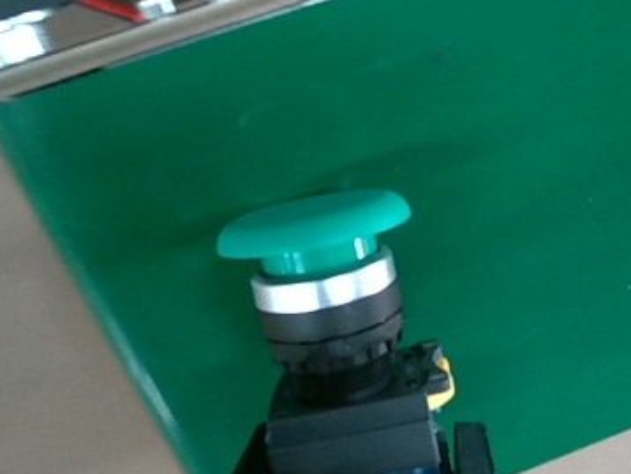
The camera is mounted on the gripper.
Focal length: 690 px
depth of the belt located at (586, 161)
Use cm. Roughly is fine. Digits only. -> 17
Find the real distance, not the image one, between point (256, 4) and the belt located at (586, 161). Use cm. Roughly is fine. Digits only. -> 9
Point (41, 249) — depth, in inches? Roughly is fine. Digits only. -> 9
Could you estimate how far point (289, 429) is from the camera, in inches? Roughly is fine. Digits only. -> 5
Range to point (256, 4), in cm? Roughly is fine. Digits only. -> 15
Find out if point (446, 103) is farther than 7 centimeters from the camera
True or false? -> True
